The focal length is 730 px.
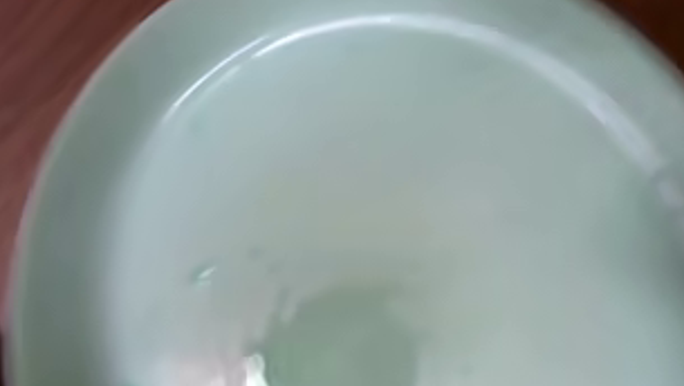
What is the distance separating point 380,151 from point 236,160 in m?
0.039

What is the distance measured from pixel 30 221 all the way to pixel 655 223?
0.156 metres

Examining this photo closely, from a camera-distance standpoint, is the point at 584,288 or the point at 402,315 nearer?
the point at 584,288

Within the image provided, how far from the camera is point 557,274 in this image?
156 millimetres

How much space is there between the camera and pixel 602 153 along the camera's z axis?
5.72 inches

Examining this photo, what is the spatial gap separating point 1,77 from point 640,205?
0.635 feet

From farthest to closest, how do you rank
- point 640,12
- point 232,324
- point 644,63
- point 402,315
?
1. point 232,324
2. point 402,315
3. point 640,12
4. point 644,63

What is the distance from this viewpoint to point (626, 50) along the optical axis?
5.35 inches

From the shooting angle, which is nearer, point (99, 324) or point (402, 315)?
point (402, 315)

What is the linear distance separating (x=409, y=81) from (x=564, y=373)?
0.075m

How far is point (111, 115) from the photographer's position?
0.195 metres

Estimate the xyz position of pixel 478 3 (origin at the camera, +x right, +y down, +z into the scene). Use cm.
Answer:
(3.0, -4.1, 15.5)

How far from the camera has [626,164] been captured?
142mm

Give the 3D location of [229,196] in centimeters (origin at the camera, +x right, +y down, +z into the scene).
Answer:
(-2.8, 0.1, 19.5)

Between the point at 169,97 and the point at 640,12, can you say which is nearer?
the point at 640,12

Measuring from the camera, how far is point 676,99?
0.431 feet

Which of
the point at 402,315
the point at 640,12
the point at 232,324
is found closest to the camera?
the point at 640,12

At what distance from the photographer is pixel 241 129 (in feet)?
0.621

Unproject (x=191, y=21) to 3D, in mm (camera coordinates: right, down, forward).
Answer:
(-35, -41, 183)

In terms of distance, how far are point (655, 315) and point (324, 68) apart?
0.095m

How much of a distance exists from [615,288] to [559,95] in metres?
0.043

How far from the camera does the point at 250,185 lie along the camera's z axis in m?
0.192

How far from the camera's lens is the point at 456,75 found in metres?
0.164
